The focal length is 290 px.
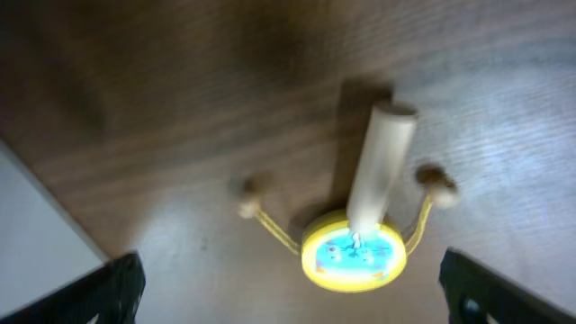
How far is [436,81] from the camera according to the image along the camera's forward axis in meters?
0.104

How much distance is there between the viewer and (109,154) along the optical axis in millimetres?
135

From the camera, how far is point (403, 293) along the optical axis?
16.4 cm

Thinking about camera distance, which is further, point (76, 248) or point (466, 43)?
point (76, 248)

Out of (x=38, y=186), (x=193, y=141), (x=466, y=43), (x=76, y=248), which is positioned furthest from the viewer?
(x=76, y=248)

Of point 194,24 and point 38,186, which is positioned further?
point 38,186

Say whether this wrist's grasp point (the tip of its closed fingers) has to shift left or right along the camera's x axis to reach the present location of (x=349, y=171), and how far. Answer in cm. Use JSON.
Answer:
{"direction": "right", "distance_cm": 2.8}

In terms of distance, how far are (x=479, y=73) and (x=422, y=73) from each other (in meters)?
0.019

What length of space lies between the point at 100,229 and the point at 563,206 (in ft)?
0.746

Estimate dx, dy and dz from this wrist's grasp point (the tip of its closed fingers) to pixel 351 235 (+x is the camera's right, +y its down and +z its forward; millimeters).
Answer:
(30, -1, 36)

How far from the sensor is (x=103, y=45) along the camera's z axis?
10.9 centimetres

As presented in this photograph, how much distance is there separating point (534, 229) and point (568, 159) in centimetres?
3.7

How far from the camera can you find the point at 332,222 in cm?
13.2

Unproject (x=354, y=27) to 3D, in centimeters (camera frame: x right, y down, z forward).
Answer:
(2.3, -4.5, 9.8)

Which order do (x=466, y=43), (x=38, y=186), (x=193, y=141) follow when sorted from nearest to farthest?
(x=466, y=43), (x=193, y=141), (x=38, y=186)

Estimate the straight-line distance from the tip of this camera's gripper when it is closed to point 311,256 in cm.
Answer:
4.7

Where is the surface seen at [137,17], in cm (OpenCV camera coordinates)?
(-5.3, -5.1, 10.3)

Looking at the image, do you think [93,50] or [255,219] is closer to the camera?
[93,50]

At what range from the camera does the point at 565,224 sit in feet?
0.424

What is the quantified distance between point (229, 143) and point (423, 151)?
0.080 m

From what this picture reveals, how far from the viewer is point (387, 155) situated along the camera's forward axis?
0.109 meters

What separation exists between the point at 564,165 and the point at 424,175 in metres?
0.053

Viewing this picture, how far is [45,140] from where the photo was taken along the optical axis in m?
0.135

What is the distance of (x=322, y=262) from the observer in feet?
0.462

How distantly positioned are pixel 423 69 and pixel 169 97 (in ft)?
0.318

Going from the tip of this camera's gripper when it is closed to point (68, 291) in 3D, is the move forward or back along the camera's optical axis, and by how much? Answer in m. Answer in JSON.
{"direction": "back", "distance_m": 0.025}

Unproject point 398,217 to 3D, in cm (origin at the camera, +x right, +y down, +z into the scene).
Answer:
(5.3, 2.6, 13.7)
